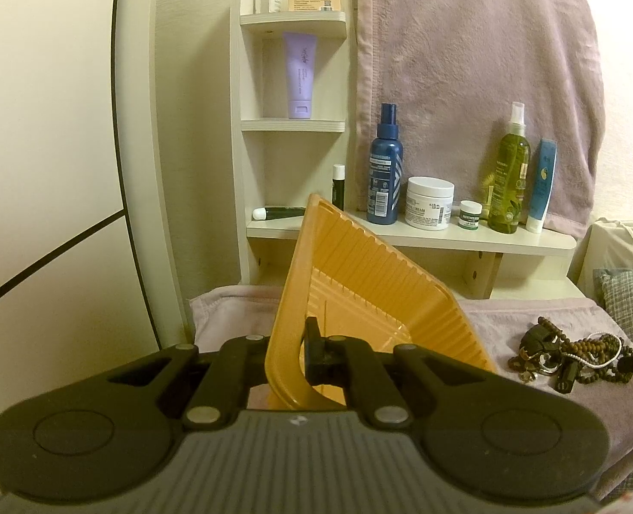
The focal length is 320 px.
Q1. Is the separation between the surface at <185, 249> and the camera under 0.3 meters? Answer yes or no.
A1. No.

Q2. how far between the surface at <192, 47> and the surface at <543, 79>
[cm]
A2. 53.4 centimeters.

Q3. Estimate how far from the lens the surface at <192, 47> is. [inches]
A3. 14.9 inches.

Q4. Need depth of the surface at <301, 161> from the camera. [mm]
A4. 445 millimeters.

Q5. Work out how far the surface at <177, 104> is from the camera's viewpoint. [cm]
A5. 41.8 centimeters.

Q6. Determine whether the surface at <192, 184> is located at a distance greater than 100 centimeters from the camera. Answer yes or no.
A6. No.

